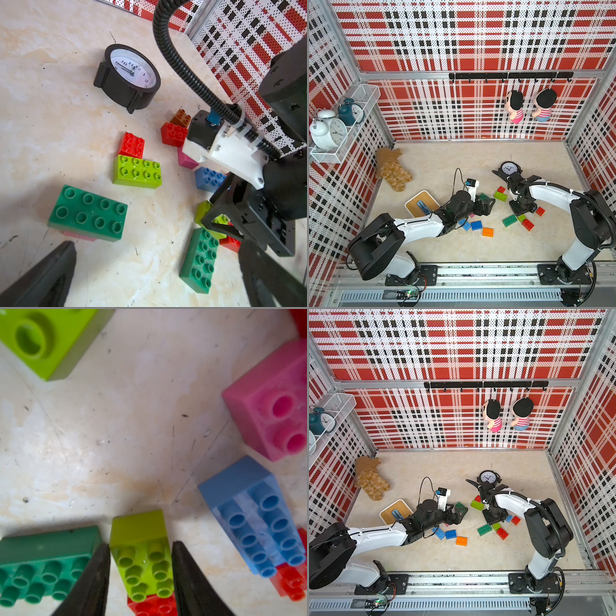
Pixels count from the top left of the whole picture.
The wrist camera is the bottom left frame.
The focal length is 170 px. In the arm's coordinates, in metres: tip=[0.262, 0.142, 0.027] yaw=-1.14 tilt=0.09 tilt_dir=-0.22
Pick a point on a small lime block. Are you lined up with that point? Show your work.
Small lime block: pixel (139, 529)
Spot straight below the gripper: (139, 558)
Gap right in the image: about 0.000 m
Gap up in the image: about 0.013 m
Image right, in the arm's axes = (cos(yaw), sin(yaw)) = (cos(-1.14), sin(-1.14)) = (0.418, -0.909)
Image up, in the arm's axes = (-sin(yaw), cos(yaw)) = (0.909, 0.418)
Move = gap right * image right + gap up * image up = 0.000 * (0.418, -0.909) + 0.013 * (0.909, 0.418) = (0.012, 0.005) m
Target = tip + move = (0.262, 0.142) + (0.012, 0.005) = (0.274, 0.147) m
Length of the move = sqrt(0.012^2 + 0.005^2) = 0.013 m
Lined up (within 0.02 m)? 0.013 < 0.02, so yes
